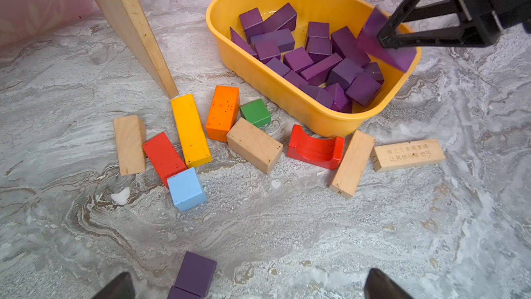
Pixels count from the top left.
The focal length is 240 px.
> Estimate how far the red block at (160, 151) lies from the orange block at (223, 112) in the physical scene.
approx. 85 mm
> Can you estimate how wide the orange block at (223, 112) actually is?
approx. 33 mm
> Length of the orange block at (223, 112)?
approx. 65 mm
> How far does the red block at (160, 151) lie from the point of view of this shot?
approx. 275 mm
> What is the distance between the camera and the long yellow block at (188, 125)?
approx. 289 mm
